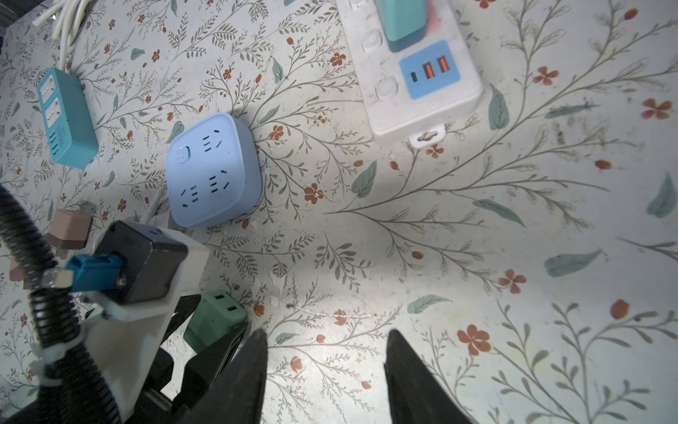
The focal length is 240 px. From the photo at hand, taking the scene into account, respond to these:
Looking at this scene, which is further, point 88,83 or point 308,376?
point 88,83

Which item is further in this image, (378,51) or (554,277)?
(378,51)

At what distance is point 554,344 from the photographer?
15.2cm

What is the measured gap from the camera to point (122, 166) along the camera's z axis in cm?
33.0

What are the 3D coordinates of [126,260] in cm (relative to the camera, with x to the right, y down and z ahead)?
(-10.6, 2.7, 12.6)

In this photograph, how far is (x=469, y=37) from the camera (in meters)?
0.195

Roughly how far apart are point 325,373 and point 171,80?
1.226ft

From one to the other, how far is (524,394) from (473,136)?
0.553ft

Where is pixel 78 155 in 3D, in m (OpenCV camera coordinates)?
(-0.359, -0.068, 0.343)

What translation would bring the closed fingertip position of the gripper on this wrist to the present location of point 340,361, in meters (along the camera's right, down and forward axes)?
(0.012, 0.069, 0.102)

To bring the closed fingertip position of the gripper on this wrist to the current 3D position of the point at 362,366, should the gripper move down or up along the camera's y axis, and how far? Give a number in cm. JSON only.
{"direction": "down", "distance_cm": 6.9}

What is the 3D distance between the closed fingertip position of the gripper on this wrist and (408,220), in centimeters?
12.5

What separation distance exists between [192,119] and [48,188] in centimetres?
31.8

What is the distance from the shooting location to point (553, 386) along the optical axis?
150 millimetres

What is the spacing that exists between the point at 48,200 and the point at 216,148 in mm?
379

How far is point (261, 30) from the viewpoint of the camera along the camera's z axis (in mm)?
273

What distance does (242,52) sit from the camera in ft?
0.912

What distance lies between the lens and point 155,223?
29.0 centimetres

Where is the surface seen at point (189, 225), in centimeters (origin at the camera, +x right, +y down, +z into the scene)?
(-13.5, 1.7, 23.5)

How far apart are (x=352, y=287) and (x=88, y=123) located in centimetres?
45.7

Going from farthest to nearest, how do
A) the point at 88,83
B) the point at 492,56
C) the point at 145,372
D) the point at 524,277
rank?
the point at 88,83
the point at 492,56
the point at 524,277
the point at 145,372

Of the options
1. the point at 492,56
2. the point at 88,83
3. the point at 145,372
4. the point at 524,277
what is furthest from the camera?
the point at 88,83

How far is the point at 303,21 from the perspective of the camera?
253mm

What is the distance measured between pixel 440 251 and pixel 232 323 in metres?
0.186

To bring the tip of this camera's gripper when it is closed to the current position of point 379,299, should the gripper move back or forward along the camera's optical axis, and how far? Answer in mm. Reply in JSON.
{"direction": "forward", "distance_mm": 98}

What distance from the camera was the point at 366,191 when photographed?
0.207 meters

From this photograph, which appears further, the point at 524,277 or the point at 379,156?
the point at 379,156
